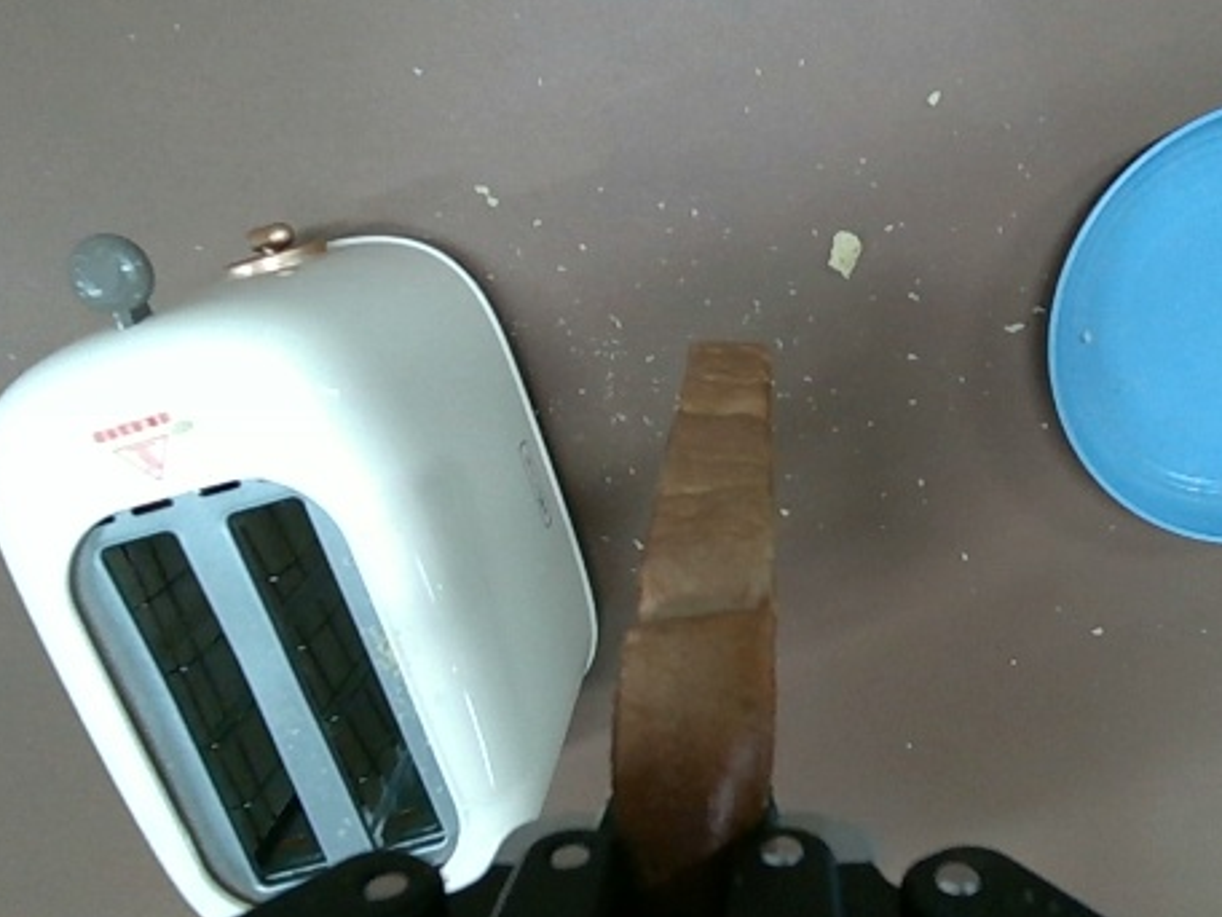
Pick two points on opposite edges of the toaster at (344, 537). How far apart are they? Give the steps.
True span ~ 18.8 cm
Edge pixels: (43, 643), (549, 466)
Span in the image = sqrt((549 - 43)**2 + (643 - 466)**2) = 536 px
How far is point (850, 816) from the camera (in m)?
0.533
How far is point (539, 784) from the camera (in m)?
0.370
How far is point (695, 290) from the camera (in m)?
0.460
